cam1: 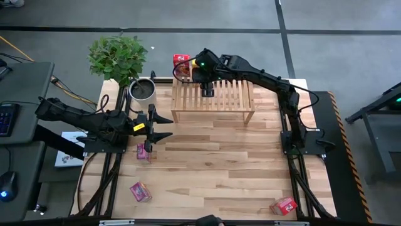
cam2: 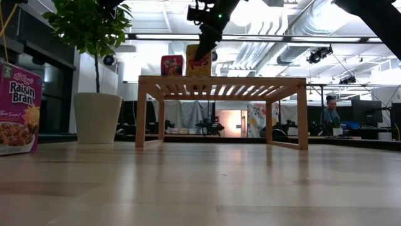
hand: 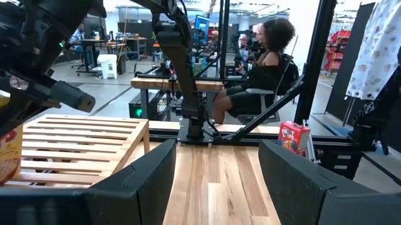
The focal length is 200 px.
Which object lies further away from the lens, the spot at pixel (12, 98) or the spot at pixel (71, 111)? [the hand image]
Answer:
The spot at pixel (71, 111).
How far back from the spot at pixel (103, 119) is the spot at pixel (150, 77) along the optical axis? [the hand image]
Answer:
1323 millimetres.
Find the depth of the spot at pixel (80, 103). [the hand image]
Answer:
234 millimetres.
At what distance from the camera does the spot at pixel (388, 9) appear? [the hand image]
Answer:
2367 millimetres.
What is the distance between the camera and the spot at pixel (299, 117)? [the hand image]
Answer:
702 millimetres.
